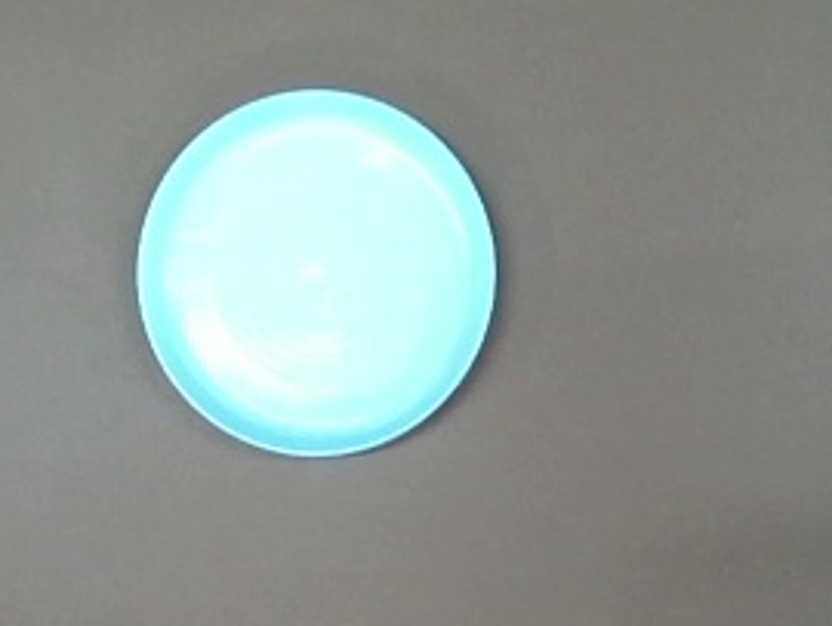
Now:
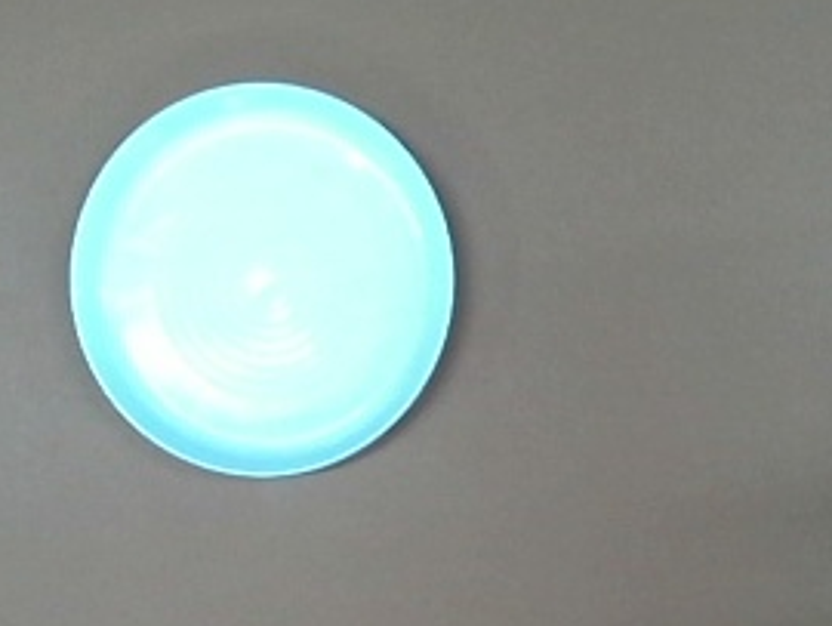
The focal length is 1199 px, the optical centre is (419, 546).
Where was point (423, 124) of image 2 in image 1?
[470, 134]
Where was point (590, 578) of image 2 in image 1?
[611, 560]
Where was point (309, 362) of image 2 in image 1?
[357, 351]
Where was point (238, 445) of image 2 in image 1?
[288, 426]
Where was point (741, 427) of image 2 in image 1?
[756, 424]
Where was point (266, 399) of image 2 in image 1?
[315, 384]
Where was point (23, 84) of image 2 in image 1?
[98, 84]
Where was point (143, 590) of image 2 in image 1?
[192, 559]
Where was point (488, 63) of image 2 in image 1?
[532, 79]
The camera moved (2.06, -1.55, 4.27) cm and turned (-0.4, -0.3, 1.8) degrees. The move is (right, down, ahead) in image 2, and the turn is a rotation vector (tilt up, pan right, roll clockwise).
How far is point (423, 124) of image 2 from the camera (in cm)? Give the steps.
Match in image 1: (470, 134)
Lens distortion: small
Without the rotation = (470, 134) rotated by (0.4, 0.3, -1.8) degrees = (463, 123)
Parallax in x = 463 - 423 = 40 px
Pixels from centre = 463 - 419 = 44 px
Depth = (focal length · move right - pixels from centre · move ahead) / parallax = (1199 · 2.06 - 44 · 4.27) / 40 = (2469.94 - 187.88) / 40 = 2282.06 / 40 = 57.1 cm
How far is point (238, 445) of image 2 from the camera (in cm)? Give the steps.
Match in image 1: (288, 426)
Lens distortion: small
Without the rotation = (288, 426) rotated by (0.4, 0.3, -1.8) degrees = (290, 422)
Parallax in x = 290 - 238 = 52 px
Pixels from centre = 290 - 419 = -129 px
Depth = (focal length · move right - pixels from centre · move ahead) / parallax = (1199 · 2.06 - (-129) · 4.27) / 52 = (2469.94 - (-550.83)) / 52 = 3020.77 / 52 = 58.1 cm
